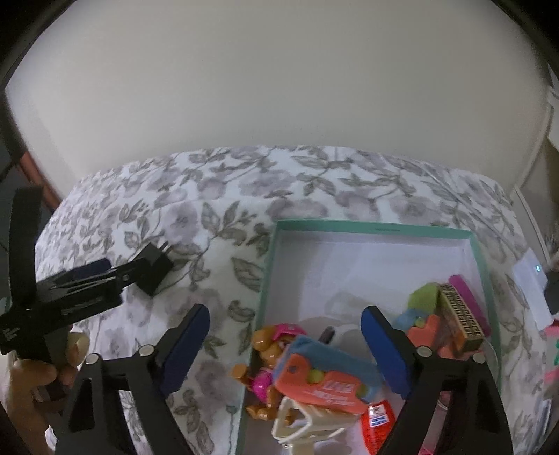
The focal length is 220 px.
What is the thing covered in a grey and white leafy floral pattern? A padded fabric surface
So how far away from us is the spot located at (269, 354) in this picture (centimetres)? Round it. 13
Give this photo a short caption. Robot gripper over a bin of colourful objects
depth from camera for the teal-rimmed box located at (370, 225)
Use centimetres. Round it. 20
How far off is the orange-and-blue case located at (324, 377) from whoever took this picture (centimetres)? Round it. 11
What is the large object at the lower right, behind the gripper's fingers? An open bin of assorted items
